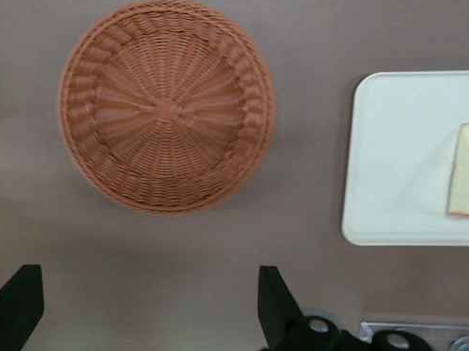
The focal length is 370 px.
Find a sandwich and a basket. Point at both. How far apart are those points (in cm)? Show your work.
Sandwich: pixel (464, 169), depth: about 54.3 cm
Basket: pixel (166, 106), depth: about 53.3 cm
Offset across the image: about 45.3 cm
Depth offset = 54.3 - 53.3 = 1.0 cm
Total distance = sqrt(offset across the image^2 + depth offset^2) = sqrt(45.3^2 + 1.0^2) = 45.3 cm
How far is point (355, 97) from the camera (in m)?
0.524
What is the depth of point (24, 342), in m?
0.129
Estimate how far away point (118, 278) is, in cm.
62.6
